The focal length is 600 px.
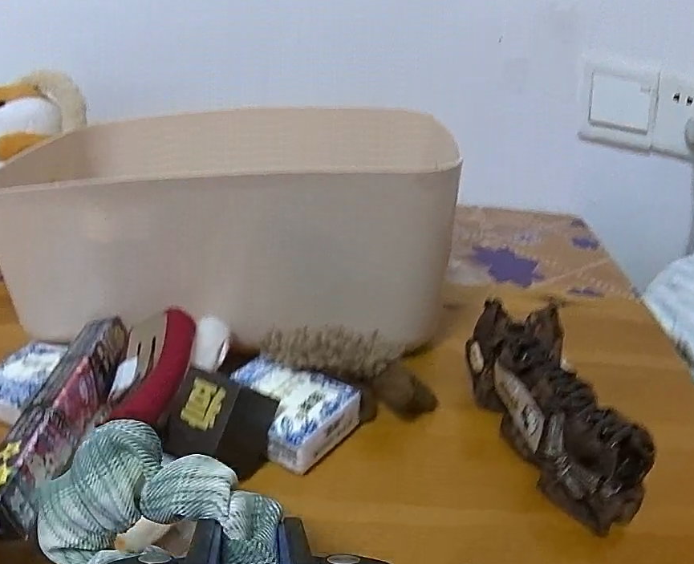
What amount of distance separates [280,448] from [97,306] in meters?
0.149

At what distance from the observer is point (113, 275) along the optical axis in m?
0.321

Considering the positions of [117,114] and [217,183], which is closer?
[217,183]

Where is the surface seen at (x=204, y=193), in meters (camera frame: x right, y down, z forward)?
(-0.070, -0.046, 0.294)

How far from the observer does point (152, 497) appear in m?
0.137

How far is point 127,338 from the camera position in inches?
13.14

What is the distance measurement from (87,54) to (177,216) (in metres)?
0.401

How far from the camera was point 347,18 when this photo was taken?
560 millimetres

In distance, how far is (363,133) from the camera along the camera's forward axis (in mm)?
480

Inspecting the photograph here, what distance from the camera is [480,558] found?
0.743ft

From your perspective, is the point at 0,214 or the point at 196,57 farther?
the point at 196,57

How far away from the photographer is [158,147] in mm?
486

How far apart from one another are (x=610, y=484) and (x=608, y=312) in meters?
0.224

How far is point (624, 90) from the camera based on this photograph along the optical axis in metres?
0.562

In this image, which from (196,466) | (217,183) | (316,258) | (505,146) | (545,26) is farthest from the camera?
(505,146)

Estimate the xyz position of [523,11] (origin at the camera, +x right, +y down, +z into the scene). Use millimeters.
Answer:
(183, -276, 544)

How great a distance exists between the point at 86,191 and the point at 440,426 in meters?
0.224

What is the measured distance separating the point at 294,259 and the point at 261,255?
17 mm

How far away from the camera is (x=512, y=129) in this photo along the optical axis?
597mm

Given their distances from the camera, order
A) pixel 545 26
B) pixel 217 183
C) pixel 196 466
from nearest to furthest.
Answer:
pixel 196 466 < pixel 217 183 < pixel 545 26

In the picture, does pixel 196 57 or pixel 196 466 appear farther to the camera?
pixel 196 57

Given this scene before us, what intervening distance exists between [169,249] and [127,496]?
7.55 inches

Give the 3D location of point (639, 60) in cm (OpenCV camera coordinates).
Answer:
(31.2, -24.4, 55.1)
